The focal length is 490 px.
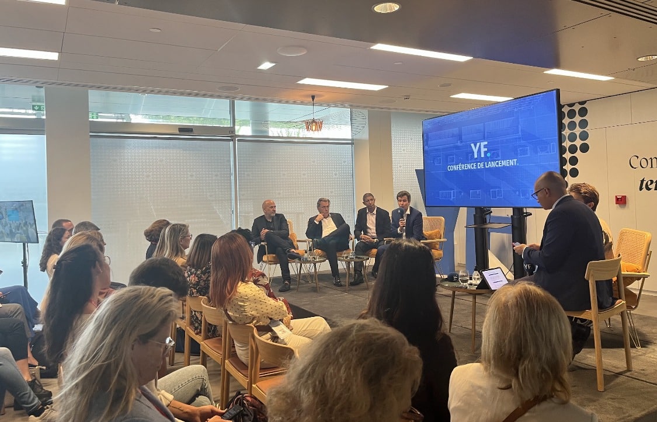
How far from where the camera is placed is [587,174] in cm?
793

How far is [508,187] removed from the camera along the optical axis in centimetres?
484

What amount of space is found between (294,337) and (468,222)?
6.09 meters

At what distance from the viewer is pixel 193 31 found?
422cm

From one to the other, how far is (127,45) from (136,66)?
789 mm

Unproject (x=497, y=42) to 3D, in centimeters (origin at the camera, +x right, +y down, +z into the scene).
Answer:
(141, -140, 410)

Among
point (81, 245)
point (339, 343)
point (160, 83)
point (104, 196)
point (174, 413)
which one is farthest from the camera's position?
point (104, 196)

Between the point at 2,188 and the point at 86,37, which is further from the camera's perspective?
the point at 2,188

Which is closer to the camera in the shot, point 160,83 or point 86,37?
point 86,37

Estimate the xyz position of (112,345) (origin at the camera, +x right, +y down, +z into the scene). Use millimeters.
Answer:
(-576, 358, 1317)

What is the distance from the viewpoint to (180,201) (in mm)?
7922

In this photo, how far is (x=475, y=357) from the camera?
406 cm

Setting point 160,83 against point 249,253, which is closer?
point 249,253

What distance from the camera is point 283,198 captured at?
8805mm

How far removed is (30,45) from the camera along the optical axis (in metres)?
4.41

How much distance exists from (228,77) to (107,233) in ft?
10.4

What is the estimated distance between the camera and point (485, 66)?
5.72 m

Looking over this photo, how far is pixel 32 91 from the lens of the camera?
6754 mm

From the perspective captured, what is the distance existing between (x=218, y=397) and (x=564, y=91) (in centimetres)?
651

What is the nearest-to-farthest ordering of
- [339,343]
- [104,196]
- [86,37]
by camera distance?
1. [339,343]
2. [86,37]
3. [104,196]

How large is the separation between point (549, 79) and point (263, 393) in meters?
5.75

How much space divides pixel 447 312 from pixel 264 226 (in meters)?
3.21

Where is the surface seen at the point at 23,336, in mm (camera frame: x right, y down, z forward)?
(-2158, 889, 3500)
